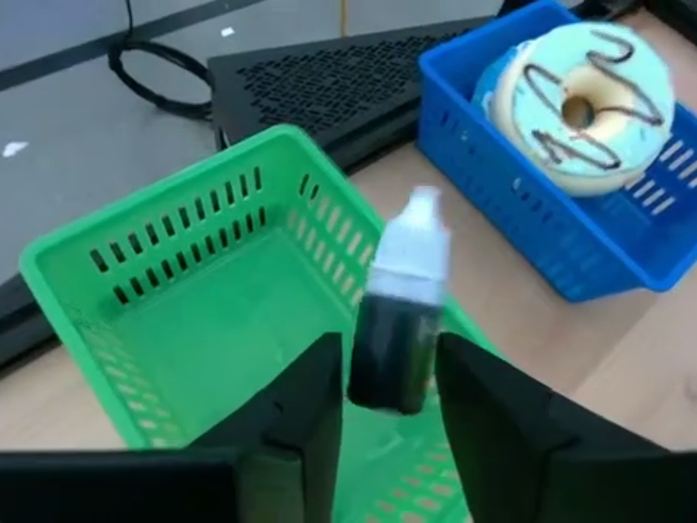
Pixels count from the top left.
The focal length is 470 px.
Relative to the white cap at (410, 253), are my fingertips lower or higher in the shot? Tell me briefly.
In the shot, the fingertips appear lower than the white cap at (410, 253).
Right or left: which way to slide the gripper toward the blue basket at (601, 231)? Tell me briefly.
I'd say right.
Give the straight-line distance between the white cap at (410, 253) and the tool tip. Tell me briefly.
2.4 centimetres away.
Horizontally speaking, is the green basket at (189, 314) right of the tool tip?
no
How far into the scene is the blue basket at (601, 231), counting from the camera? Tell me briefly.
It's 19.6 centimetres away.
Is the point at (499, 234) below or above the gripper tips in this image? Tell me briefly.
The point at (499, 234) appears above the gripper tips in the image.
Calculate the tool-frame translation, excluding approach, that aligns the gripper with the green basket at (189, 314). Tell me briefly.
Move 7.7 centimetres left and 3.4 centimetres down.
